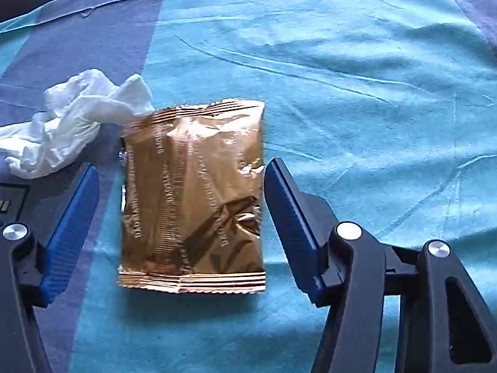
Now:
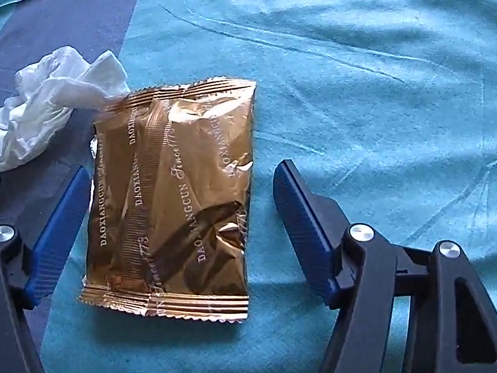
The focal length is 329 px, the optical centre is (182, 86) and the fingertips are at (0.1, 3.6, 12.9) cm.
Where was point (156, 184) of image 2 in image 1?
[185, 185]
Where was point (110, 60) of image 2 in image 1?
[138, 83]
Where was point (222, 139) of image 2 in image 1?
[239, 147]
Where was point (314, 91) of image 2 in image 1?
[312, 110]
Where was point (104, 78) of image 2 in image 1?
[132, 98]
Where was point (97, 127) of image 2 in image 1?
[125, 140]
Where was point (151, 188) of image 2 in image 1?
[181, 188]
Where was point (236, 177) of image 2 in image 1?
[251, 177]
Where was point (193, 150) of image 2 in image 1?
[215, 156]
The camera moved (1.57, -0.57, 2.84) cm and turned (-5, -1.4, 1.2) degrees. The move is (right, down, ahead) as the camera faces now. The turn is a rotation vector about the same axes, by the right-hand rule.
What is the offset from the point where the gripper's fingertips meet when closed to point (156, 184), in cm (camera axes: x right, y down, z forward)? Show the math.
Same point in image 1: (185, 185)
Lens distortion: small
With the camera's turn undone = (185, 185) rotated by (5, 1.4, -1.2) degrees = (195, 154)
Shift in x = 195 - 156 = 39 px
Pixels from centre = 195 - 182 = 13 px
Depth = (focal length · move right - pixels from centre · move ahead) / shift = (329 · 1.57 - 13 · 2.84) / 39 = (516.53 - 36.92) / 39 = 479.61 / 39 = 12.3 cm
Right of the camera = (x - centre x) · depth / focal length = (156 - 182) · 12.3 / 329 = -1.0 cm
Down from the camera = (y - centre y) · depth / focal length = (184 - 86) · 12.3 / 329 = 3.7 cm
From the fingertips = (right, down, depth) - fingertips = (-1.0, 3.7, 12.3) - (0.1, 3.6, 12.9) = (-1.1, 0.1, -0.6) cm
Between the fingers? yes
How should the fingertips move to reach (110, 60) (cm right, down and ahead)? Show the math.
Same point in image 1: (138, 83)
Lens distortion: small
With the camera's turn undone = (138, 83) rotated by (5, 1.4, -1.2) degrees = (146, 55)
Shift in x = 146 - 110 = 36 px
Pixels from centre = 146 - 182 = -36 px
Depth = (focal length · move right - pixels from centre · move ahead) / shift = (329 · 1.57 - (-36) · 2.84) / 36 = (516.53 - (-102.24)) / 36 = 618.77 / 36 = 17.2 cm
Right of the camera = (x - centre x) · depth / focal length = (110 - 182) · 17.2 / 329 = -3.8 cm
Down from the camera = (y - centre y) · depth / focal length = (60 - 86) · 17.2 / 329 = -1.4 cm
From the fingertips = (right, down, depth) - fingertips = (-3.8, -1.4, 17.2) - (0.1, 3.6, 12.9) = (-3.9, -5.0, 4.3) cm
Between the fingers? no
